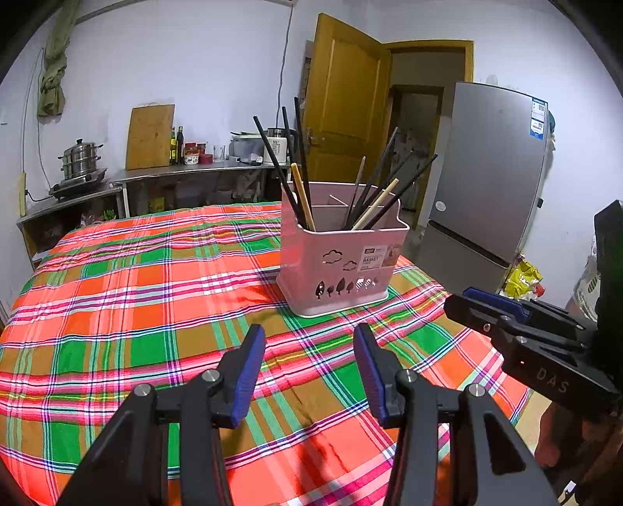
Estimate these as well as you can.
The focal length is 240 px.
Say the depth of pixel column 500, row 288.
About 879 mm.
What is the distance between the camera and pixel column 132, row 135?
About 1048 mm.
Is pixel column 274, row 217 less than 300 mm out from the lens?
No.
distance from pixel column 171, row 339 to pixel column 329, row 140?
About 1684 mm.
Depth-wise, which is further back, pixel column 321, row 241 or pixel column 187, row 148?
Pixel column 187, row 148.
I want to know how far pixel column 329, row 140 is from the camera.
About 1545 mm.
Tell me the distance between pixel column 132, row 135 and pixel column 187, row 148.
About 414 mm.
